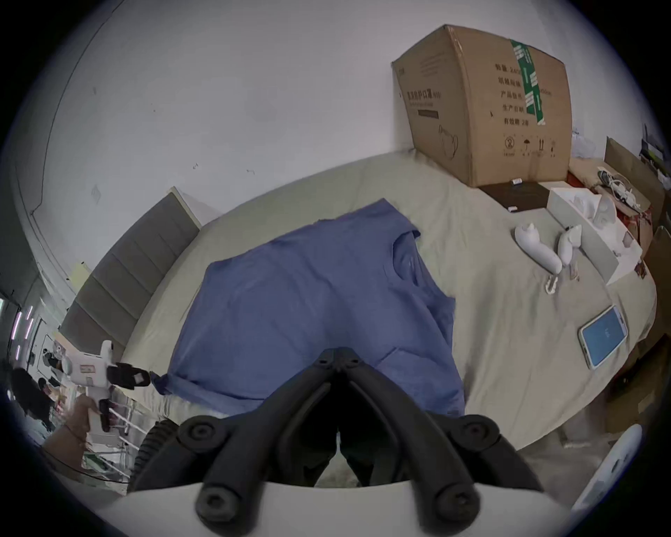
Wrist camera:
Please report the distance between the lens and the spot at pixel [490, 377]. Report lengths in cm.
18 centimeters.

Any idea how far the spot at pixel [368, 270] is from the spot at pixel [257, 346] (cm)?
25 centimeters.

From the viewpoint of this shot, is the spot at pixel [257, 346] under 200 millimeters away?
No.

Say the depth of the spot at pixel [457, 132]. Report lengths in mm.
430 millimeters.

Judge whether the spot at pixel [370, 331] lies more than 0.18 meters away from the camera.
Yes.

